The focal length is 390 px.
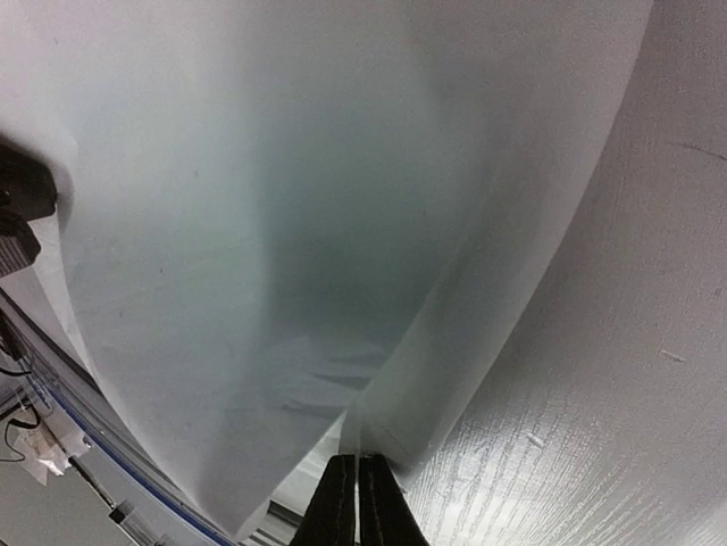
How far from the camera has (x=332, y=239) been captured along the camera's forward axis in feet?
0.22

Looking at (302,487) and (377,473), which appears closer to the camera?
(377,473)

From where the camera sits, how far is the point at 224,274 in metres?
0.09

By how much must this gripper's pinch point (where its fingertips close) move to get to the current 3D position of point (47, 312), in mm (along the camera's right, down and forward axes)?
(-205, -26, 108)

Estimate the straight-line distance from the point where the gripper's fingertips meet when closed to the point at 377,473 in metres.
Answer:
0.01

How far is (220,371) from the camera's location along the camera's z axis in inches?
4.26

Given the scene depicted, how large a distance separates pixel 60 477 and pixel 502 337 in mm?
945

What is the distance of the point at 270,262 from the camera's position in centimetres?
7.6

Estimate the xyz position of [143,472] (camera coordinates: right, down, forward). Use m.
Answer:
(-0.130, 0.122, 0.195)

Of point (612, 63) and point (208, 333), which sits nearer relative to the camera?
point (612, 63)

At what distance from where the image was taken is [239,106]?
62mm

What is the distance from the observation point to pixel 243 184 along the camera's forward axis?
0.07 meters

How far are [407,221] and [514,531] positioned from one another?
0.288 feet

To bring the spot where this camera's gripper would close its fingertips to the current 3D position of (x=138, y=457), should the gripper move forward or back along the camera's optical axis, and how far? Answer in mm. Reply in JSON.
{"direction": "forward", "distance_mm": 96}

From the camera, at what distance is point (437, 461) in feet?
0.27

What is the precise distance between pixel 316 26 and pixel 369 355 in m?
0.06

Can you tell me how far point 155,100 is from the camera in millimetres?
68

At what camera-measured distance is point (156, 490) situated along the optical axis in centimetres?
19.8

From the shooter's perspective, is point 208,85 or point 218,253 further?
point 218,253

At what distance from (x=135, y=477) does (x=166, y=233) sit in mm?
213

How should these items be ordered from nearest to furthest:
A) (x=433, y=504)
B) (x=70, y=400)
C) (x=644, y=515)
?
1. (x=644, y=515)
2. (x=433, y=504)
3. (x=70, y=400)

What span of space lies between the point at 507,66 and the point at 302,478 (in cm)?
12.5

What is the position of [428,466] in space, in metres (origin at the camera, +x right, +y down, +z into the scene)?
(0.018, 0.046, 0.085)

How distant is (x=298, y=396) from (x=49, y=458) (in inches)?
32.41

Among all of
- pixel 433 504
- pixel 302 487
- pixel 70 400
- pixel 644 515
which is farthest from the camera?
pixel 70 400

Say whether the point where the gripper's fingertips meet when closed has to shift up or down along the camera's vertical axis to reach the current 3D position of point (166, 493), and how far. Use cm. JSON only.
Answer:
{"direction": "down", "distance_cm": 7.9}

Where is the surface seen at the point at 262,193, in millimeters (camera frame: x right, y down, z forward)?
(-17, -15, 69)
